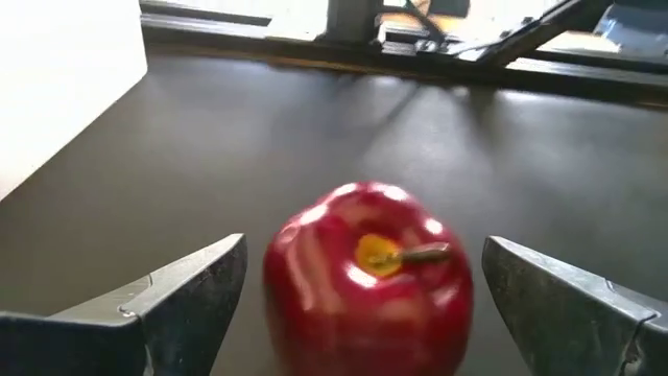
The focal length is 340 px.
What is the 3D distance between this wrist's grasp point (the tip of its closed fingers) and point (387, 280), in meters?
0.02

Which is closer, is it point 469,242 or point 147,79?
point 469,242

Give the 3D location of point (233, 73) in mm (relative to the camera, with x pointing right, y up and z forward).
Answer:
(-94, 108, 306)

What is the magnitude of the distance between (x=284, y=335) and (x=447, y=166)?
17.9cm

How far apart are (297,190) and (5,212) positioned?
161 mm

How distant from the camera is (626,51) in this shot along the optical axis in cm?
37.0

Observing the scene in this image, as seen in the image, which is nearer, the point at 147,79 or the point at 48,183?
the point at 48,183

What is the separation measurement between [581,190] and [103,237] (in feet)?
0.99

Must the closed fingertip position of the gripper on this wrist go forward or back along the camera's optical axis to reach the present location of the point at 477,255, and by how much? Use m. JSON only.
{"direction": "forward", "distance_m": 0.079}

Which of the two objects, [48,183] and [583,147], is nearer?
[48,183]

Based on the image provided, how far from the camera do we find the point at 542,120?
0.954 feet

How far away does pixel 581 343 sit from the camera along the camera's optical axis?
0.231ft

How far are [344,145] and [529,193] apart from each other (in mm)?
130

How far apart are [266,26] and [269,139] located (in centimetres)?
17.7

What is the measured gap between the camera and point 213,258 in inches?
3.32

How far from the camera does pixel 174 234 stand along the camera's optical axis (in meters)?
0.18

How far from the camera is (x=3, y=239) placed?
0.17 m

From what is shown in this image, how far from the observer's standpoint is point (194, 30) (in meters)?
0.33

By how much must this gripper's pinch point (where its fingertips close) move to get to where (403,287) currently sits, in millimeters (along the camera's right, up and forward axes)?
(8, -7, -17)

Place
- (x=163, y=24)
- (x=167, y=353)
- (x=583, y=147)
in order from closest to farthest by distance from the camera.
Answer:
(x=167, y=353), (x=583, y=147), (x=163, y=24)

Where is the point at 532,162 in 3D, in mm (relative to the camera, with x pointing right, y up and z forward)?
(145, 22, 250)

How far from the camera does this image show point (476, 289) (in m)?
0.17

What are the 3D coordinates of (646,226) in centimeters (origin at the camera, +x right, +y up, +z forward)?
(19.8, -2.2, 21.4)

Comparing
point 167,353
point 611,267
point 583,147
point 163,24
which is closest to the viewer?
point 167,353

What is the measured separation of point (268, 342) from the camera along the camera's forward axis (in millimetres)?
149

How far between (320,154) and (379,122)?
2.44 inches

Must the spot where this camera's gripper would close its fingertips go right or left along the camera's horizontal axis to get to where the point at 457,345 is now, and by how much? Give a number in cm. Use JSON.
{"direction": "right", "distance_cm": 2.4}
